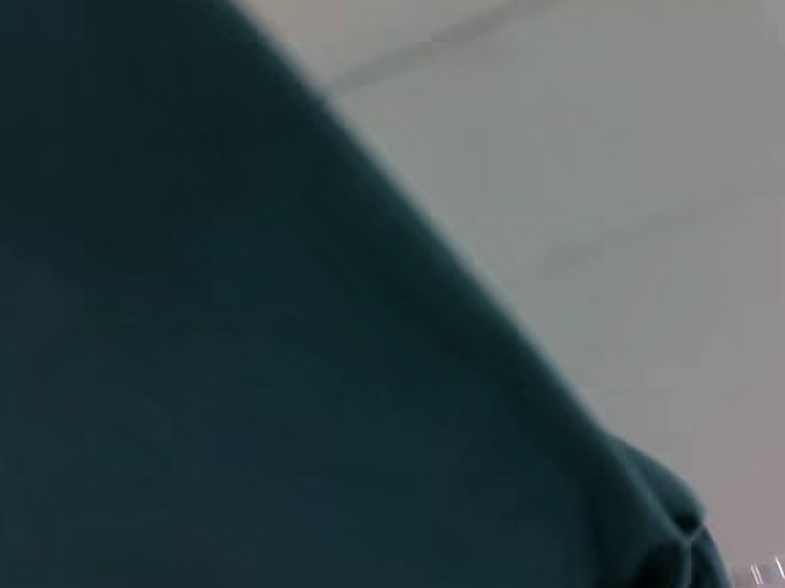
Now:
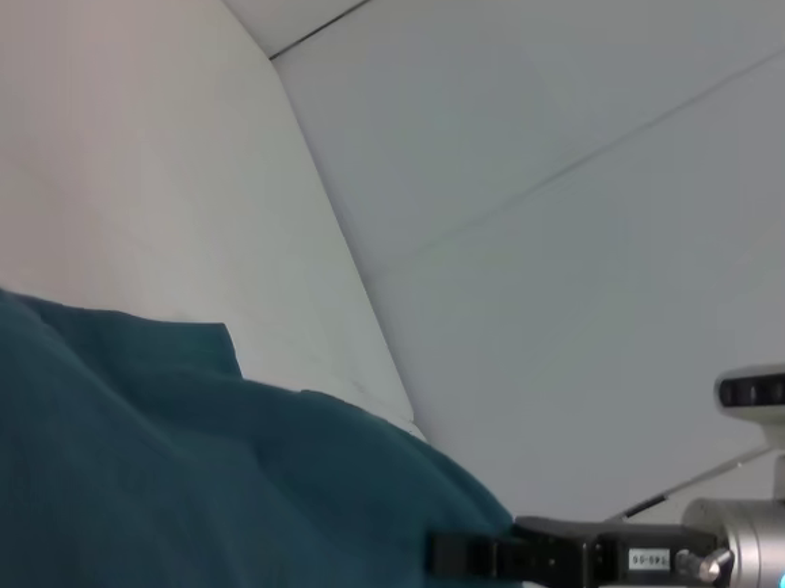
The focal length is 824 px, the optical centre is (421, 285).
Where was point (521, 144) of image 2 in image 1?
[511, 217]
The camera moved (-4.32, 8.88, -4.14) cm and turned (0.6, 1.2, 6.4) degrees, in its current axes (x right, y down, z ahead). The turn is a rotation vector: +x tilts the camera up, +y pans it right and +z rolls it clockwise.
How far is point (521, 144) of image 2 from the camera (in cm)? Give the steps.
In image 1: (511, 217)
Lens distortion: small
Corrected for the turn = (511, 217) rotated by (-0.6, -1.2, -6.4) degrees = (486, 217)
Disparity in y = 217 − 144 = 73 px
Pixels from centre = 217 − 285 = -68 px
Depth = (focal length × move down − pixels from centre × move ahead) ÷ disparity = (824 × 8.88 − (-68) × (-4.14)) ÷ 73 = (7317.12 − 281.52) ÷ 73 = 7035.6 ÷ 73 = 96.4 cm
